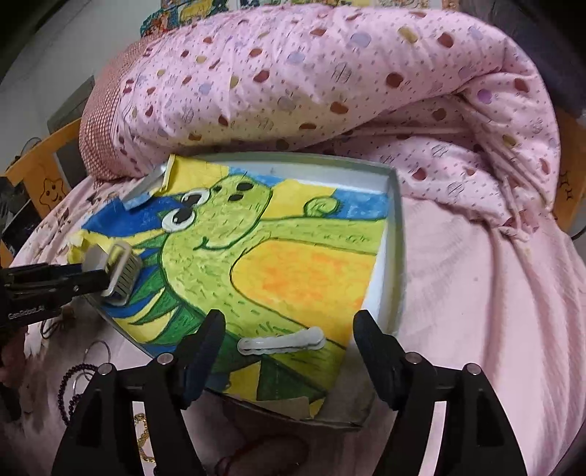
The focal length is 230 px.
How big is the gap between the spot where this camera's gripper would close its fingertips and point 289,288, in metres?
0.046

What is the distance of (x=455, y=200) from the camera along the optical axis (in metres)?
0.198

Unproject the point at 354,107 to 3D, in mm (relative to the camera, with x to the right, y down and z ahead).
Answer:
(67, -152, 189)

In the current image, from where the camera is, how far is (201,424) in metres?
0.106

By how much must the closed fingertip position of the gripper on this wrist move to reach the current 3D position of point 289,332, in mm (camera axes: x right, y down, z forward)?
(-1, 17, 20)

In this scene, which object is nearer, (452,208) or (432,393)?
(432,393)

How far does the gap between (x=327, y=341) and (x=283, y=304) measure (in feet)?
0.143

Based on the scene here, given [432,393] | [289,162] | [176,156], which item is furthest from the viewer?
[176,156]

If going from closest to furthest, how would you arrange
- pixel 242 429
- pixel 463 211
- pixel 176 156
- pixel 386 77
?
pixel 242 429
pixel 386 77
pixel 463 211
pixel 176 156

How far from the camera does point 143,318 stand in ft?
0.528

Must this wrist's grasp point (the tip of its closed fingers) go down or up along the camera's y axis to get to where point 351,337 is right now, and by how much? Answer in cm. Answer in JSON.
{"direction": "down", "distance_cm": 1.9}

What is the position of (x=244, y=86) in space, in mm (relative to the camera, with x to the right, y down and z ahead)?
(-49, -186, 193)

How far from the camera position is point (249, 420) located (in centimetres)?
10.8

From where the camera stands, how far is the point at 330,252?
0.194 metres

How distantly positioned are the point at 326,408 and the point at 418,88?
28.2 centimetres

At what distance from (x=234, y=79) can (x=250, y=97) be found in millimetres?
37

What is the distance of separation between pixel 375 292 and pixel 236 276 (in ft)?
0.372

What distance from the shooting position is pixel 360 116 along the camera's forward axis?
201 millimetres

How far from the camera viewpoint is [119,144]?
27.6 cm

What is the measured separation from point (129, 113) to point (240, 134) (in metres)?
0.208

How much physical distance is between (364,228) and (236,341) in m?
0.152

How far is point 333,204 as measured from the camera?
236 millimetres

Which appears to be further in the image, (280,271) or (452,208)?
(452,208)

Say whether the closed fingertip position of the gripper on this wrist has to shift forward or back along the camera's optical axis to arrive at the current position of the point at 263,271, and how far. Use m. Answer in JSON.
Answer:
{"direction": "forward", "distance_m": 0.058}

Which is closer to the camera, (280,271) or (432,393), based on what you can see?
(432,393)

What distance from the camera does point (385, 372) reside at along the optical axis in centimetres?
7.1

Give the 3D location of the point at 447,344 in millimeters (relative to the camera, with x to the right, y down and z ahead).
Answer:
(110, 62, 119)
